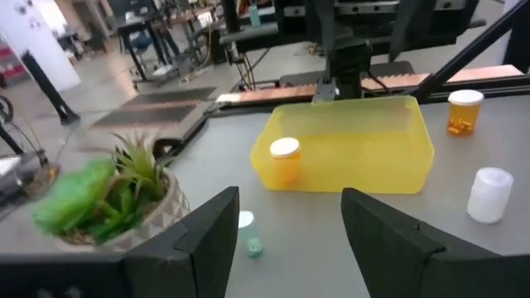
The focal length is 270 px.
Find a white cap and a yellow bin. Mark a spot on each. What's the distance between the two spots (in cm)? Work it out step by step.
White cap: at (462, 98), depth ≈ 42.8 cm
Yellow bin: at (367, 150), depth ≈ 46.5 cm
Offset across the image ≈ 16.5 cm
Depth offset = 46.5 − 42.8 = 3.7 cm
Straight-line distance = √(offset across the image² + depth offset²) = √(16.5² + 3.7²) = 16.9 cm
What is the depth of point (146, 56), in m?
4.261
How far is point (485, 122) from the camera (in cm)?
46.1
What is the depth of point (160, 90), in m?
3.822
